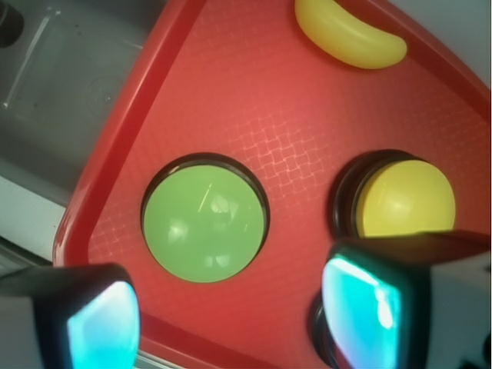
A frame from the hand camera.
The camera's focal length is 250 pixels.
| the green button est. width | 68 millimeters. |
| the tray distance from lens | 172 millimeters. |
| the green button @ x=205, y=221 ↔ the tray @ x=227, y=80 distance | 98 millimeters. |
